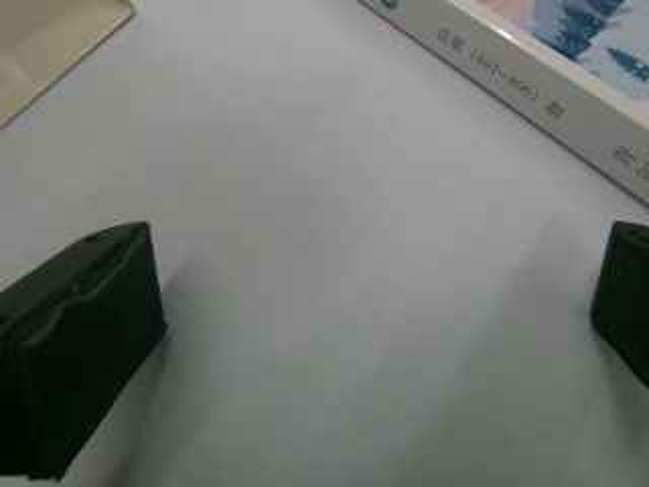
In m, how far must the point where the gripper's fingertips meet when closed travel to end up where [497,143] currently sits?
0.040

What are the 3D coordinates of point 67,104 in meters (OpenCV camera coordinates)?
(-0.071, -0.038, 0.124)

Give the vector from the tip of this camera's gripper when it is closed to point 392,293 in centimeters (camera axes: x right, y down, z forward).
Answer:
(-0.1, 0.9, -1.3)

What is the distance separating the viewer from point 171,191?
111 millimetres

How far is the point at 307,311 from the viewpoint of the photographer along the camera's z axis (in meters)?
0.097

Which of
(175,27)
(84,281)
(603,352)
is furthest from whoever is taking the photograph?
(175,27)

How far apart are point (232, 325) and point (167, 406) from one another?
0.067 feet

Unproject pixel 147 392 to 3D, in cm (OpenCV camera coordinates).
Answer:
(-3.7, 3.1, 9.3)

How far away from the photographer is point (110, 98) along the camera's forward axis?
12.4cm

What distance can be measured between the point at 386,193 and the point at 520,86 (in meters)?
0.043

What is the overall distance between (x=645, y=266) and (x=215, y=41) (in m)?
0.122

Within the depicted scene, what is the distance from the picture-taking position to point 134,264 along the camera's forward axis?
7.8 centimetres

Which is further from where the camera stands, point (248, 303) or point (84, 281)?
point (248, 303)

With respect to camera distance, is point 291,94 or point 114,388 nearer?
point 114,388

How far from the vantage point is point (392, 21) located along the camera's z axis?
0.415 ft

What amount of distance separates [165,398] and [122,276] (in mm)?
32

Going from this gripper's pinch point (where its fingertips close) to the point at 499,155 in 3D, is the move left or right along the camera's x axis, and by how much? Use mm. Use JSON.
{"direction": "right", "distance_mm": 29}

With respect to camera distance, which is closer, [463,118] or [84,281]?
[84,281]

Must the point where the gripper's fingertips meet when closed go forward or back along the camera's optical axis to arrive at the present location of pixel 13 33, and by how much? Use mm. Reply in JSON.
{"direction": "forward", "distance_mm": 24}

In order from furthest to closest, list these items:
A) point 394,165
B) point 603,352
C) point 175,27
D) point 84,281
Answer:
point 175,27 > point 394,165 > point 603,352 > point 84,281

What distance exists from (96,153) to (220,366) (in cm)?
6.6

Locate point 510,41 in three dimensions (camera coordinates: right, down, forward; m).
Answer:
(0.044, -0.048, 0.102)

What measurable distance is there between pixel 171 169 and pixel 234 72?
3.5 centimetres

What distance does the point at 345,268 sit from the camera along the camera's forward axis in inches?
3.97

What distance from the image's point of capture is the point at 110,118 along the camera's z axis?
122mm

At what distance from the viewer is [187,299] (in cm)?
10.0

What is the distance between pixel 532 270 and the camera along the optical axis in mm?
98
